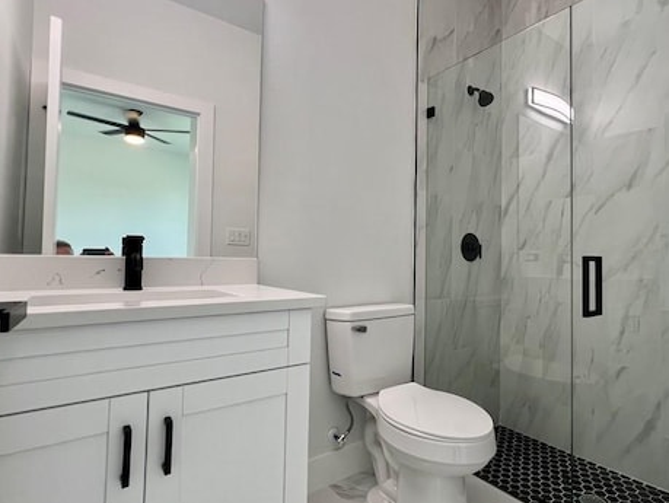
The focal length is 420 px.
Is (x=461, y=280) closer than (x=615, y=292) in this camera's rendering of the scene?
No

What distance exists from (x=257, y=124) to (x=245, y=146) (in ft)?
0.33

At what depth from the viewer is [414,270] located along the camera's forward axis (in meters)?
2.11

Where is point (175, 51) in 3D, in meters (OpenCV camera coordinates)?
(-0.54, -0.69, 1.50)

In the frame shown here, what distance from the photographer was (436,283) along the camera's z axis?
214 centimetres

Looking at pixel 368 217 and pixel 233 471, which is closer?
pixel 233 471

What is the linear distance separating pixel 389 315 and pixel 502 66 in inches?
58.2

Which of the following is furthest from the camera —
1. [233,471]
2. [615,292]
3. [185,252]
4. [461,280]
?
[461,280]

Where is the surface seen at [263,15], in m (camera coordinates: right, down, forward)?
(-0.27, -0.92, 1.65)

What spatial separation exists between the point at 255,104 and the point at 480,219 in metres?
1.31

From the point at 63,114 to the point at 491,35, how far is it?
91.5 inches

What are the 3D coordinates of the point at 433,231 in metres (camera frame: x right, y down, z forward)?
(0.53, -0.11, 2.15)

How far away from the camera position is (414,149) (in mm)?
2117

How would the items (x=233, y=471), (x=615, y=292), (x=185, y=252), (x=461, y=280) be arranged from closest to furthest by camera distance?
(x=233, y=471) → (x=185, y=252) → (x=615, y=292) → (x=461, y=280)

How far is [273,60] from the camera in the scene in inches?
66.6

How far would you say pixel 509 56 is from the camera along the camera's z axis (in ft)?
6.89

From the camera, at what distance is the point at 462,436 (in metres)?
1.27

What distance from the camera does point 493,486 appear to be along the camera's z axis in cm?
174

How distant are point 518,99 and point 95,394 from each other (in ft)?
7.21

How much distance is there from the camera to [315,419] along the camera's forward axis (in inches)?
70.5

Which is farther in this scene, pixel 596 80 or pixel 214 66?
pixel 596 80

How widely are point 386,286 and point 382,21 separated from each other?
4.25 ft

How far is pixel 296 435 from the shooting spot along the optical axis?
115 cm
